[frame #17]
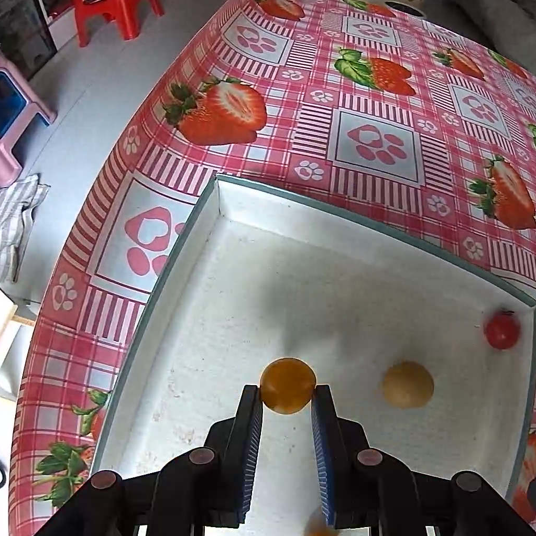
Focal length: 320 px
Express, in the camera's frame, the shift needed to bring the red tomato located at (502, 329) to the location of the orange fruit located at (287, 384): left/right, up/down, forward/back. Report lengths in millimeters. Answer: left by 134 millimetres, down by 15 millimetres and back by 55 millimetres
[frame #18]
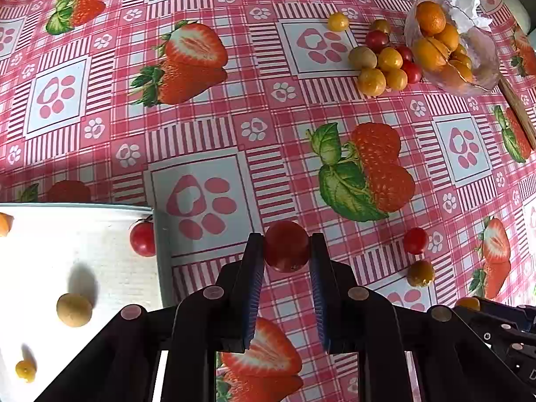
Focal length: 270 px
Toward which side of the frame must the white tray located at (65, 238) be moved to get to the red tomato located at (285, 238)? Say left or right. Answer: right
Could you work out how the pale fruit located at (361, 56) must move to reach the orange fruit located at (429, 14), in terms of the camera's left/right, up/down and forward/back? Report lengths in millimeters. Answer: right by 78 millimetres, up by 58 millimetres and back by 3 millimetres
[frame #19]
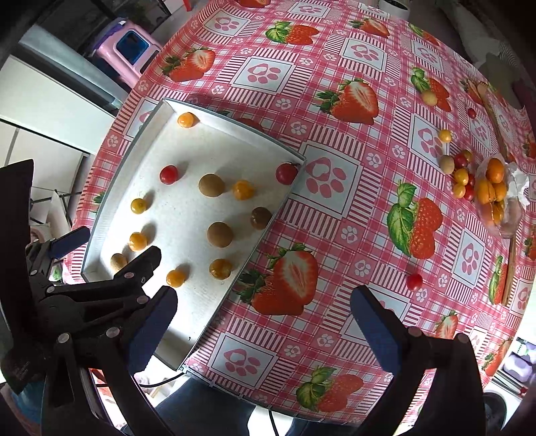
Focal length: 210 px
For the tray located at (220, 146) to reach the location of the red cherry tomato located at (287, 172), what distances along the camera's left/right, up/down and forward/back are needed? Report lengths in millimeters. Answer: right by 75 millimetres, down by 42 millimetres and back by 27 millimetres
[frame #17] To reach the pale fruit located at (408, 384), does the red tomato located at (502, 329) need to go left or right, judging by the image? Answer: left
